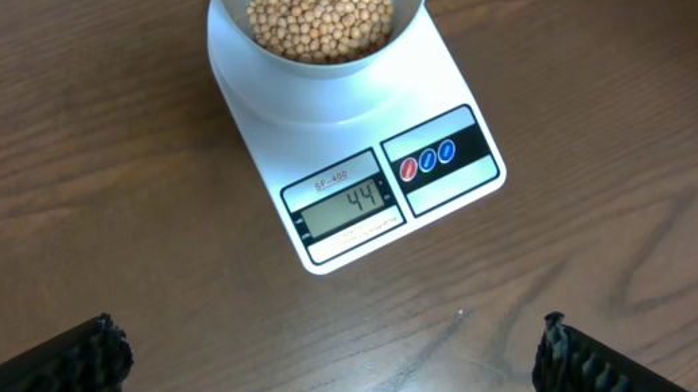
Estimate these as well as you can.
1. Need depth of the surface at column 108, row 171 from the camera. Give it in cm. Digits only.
29.4
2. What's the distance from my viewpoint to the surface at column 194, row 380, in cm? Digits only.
27.9
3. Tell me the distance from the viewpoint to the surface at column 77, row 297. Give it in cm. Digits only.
28.0
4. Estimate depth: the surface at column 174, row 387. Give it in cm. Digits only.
27.7
